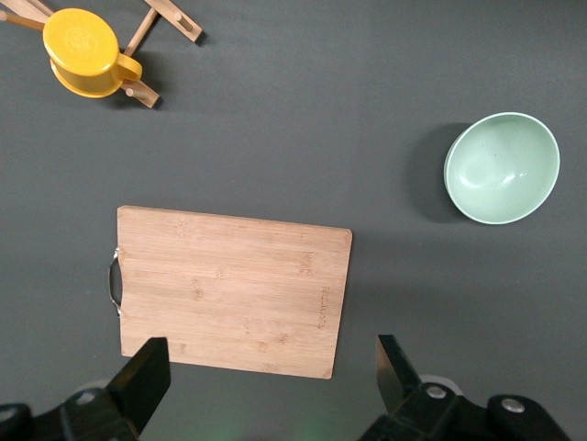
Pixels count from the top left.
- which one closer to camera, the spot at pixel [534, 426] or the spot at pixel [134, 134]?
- the spot at pixel [534, 426]
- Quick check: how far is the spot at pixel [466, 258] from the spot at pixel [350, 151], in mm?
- approx. 228mm
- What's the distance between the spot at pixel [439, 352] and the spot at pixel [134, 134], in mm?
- approx. 548mm
